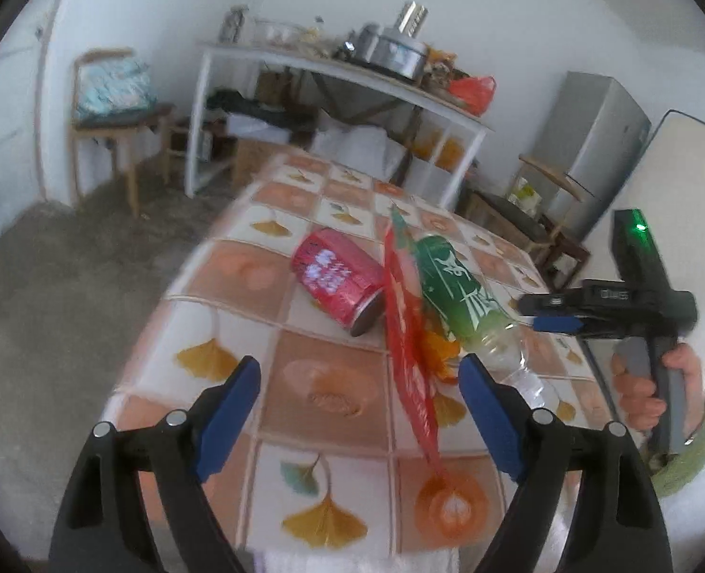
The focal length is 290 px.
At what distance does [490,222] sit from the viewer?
5.245ft

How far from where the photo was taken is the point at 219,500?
123 millimetres

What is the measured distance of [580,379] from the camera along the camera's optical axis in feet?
1.045

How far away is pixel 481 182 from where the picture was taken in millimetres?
2238

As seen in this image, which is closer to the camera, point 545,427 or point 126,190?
point 545,427

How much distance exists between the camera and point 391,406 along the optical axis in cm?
22.2

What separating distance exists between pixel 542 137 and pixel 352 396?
2621 millimetres

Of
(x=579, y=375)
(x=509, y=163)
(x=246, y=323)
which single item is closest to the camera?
(x=246, y=323)

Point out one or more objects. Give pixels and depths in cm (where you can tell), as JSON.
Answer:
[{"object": "red snack bag", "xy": [409, 356]}, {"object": "red drink can", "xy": [338, 280], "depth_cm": 24.3}, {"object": "green label", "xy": [459, 289]}]

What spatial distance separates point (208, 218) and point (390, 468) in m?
1.209

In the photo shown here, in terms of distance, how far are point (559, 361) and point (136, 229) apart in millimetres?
1331

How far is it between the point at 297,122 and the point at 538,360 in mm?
1309

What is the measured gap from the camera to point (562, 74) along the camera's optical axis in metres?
1.462

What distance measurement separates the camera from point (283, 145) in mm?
1163

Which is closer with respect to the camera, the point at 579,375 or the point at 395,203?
the point at 579,375

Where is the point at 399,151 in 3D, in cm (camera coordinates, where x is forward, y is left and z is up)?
(154.5, -27.1, 78.4)

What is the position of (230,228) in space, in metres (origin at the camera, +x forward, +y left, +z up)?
(0.327, 0.148, 0.070)

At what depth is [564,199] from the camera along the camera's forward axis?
1634 millimetres
